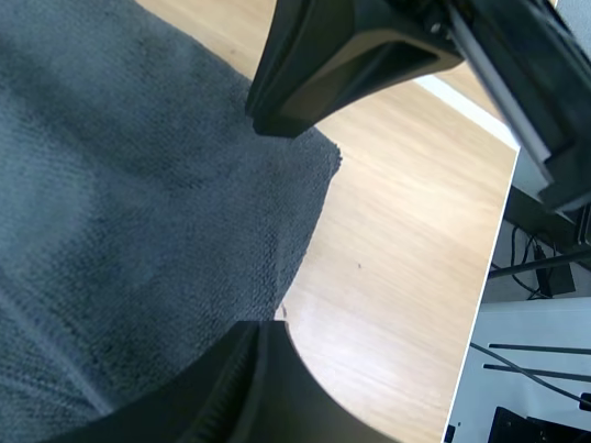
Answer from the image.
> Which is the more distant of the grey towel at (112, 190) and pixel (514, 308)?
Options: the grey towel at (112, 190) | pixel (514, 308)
pixel (514, 308)
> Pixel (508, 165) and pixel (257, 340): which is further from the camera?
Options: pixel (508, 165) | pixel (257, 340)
pixel (508, 165)
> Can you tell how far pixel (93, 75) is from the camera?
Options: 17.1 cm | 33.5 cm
17.1 cm
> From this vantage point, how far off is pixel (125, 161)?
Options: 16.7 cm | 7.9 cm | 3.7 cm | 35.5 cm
16.7 cm
